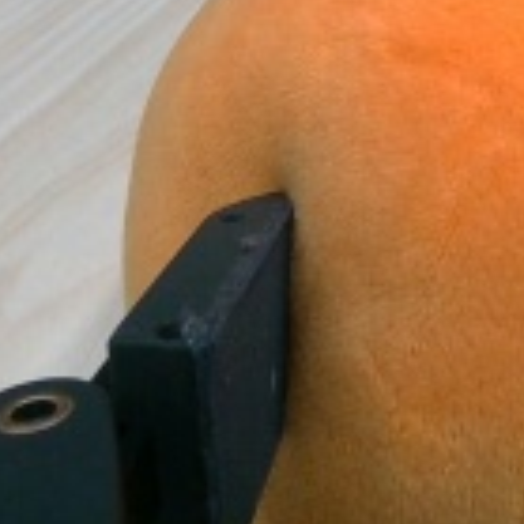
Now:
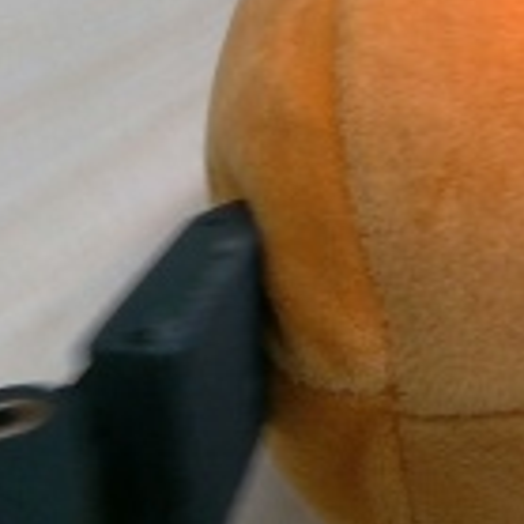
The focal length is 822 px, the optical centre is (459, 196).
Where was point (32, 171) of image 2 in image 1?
out of view
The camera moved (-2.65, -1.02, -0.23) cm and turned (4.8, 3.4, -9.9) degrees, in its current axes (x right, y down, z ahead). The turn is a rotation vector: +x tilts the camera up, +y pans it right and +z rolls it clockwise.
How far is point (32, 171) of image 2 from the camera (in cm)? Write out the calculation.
Match in image 1: out of view, so can't triangulate
Depth by eye: about 20.3 cm
